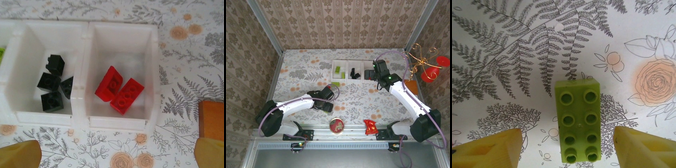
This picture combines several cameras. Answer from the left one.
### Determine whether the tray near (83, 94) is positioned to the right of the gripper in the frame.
no

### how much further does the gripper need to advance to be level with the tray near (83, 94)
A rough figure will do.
Roughly 13 centimetres.

